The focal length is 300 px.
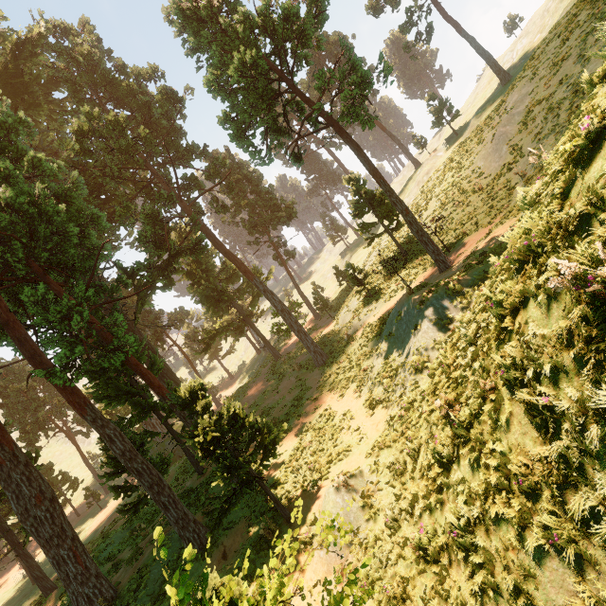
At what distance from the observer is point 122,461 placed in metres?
12.3

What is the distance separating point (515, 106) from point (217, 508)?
31.4 m

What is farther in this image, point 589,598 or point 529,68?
point 529,68

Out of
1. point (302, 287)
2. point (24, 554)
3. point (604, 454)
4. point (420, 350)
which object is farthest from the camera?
point (302, 287)

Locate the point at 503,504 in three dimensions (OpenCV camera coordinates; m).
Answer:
(3.28, 3.30, 4.96)

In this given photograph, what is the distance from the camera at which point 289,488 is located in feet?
41.1

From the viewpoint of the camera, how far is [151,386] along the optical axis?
1403cm

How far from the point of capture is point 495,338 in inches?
226

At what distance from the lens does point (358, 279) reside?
25.7 meters

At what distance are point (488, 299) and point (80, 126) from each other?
24.4 metres

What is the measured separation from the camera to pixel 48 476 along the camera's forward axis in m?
41.6

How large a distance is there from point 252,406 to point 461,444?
21724 mm

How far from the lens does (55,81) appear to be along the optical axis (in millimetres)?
27484

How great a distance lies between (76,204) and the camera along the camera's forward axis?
14.5 m

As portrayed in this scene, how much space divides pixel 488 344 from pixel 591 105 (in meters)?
4.17

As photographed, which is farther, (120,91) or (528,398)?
(120,91)

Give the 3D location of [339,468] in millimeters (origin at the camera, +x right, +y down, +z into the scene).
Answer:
(1369, 6203, 11375)

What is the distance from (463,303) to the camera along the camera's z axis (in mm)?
11953

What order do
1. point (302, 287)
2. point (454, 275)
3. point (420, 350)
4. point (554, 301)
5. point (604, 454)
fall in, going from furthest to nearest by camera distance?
1. point (302, 287)
2. point (454, 275)
3. point (420, 350)
4. point (554, 301)
5. point (604, 454)

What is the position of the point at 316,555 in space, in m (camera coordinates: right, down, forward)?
(0.39, 7.21, 8.66)

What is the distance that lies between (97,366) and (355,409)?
50.4ft

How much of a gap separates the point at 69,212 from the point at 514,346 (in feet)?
60.2

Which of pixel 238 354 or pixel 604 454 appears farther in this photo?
pixel 238 354
